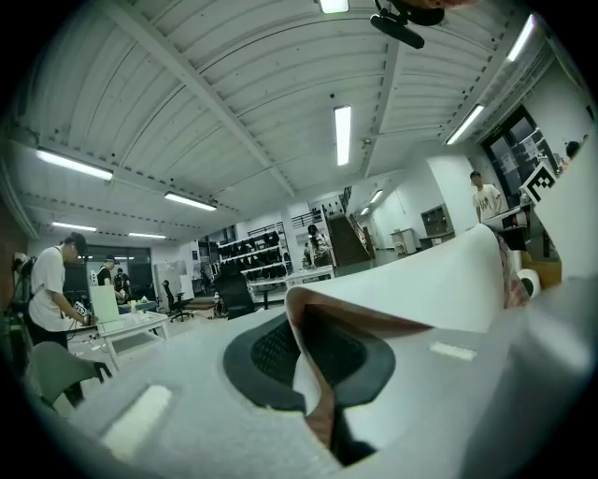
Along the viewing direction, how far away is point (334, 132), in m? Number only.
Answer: 1.983
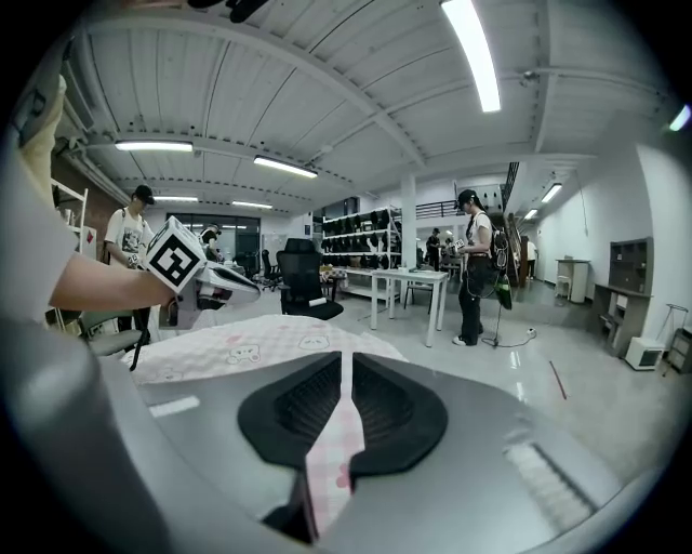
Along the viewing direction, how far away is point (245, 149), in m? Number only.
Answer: 2.020
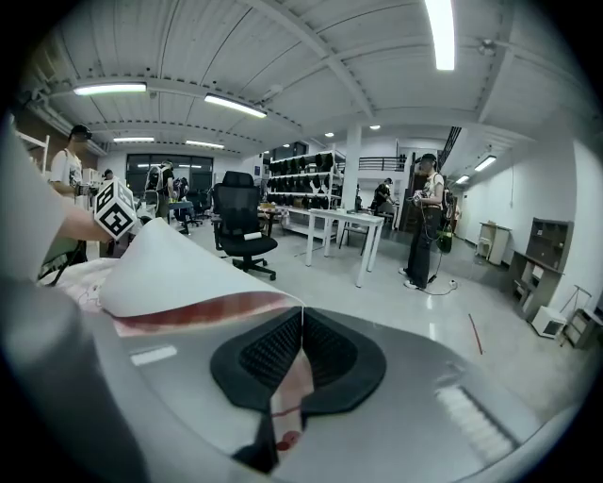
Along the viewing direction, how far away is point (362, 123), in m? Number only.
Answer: 2.231
